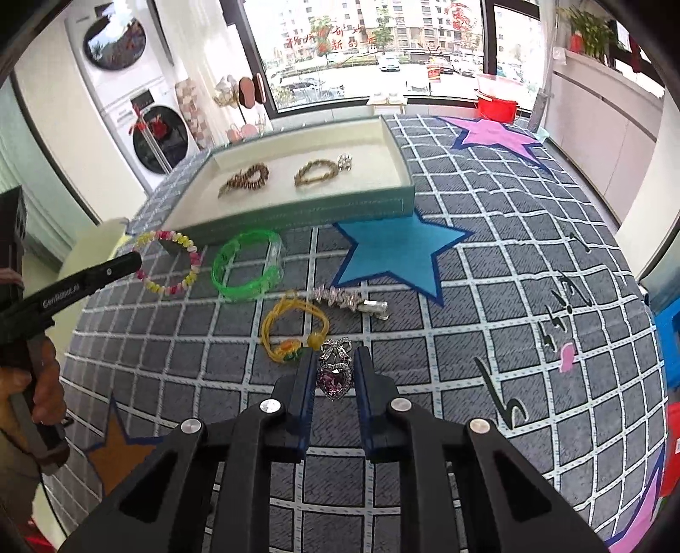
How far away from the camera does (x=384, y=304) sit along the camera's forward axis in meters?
0.181

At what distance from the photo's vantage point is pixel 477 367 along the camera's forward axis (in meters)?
0.149

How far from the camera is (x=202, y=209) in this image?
1.036ft

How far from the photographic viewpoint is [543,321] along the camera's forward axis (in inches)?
5.99

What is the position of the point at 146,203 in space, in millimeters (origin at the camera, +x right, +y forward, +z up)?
(-365, 395, 169)

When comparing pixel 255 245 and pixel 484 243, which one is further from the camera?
pixel 255 245

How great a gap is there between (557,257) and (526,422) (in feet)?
0.511

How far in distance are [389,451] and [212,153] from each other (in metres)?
0.471

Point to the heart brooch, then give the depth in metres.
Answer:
[335, 376], 0.119 metres

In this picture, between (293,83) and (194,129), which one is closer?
(194,129)

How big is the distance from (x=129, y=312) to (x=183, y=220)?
0.465ft

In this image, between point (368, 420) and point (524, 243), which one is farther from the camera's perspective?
point (524, 243)

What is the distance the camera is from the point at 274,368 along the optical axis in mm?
176

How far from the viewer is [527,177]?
0.817 feet

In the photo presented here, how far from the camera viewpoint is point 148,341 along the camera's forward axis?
0.210m

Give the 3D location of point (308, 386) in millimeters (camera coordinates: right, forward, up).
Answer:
(-8, 85, -32)

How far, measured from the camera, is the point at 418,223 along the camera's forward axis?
23.0 centimetres

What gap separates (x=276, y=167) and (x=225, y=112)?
175.1cm
